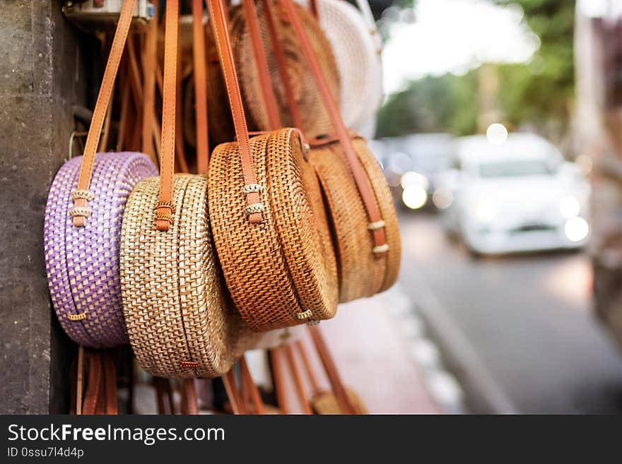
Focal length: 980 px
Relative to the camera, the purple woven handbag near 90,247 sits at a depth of 96.8 cm.
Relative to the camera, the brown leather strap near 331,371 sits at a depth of 128.2 cm.
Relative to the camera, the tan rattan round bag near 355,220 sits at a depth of 106.4 cm.
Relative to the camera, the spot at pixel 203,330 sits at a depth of 94.8 cm.
